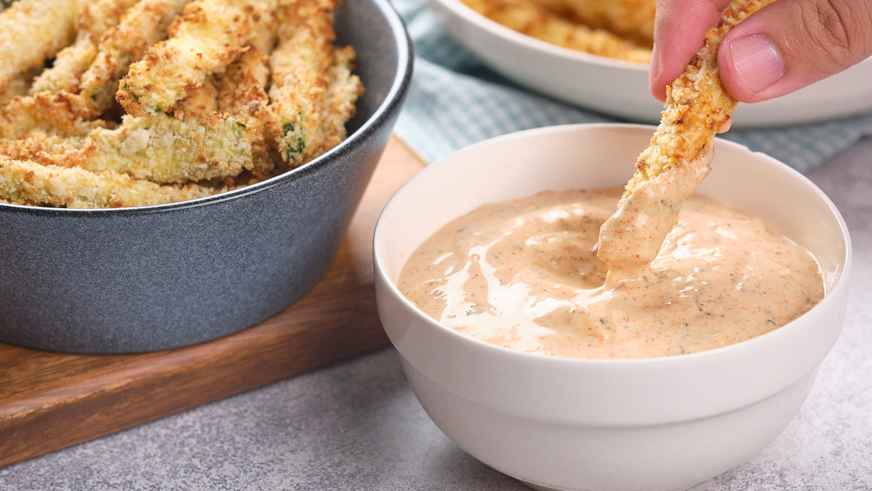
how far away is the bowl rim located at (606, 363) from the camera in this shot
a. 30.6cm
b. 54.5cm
a. 30.6cm
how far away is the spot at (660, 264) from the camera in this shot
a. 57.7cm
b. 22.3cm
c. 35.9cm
c. 35.9cm
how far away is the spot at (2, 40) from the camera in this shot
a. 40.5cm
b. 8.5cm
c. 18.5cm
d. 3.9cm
a. 40.5cm
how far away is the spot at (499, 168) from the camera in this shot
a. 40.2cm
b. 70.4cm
a. 40.2cm
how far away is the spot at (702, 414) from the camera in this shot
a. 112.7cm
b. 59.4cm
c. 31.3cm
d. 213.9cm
c. 31.3cm
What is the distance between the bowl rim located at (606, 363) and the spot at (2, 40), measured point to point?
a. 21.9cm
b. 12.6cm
a. 21.9cm
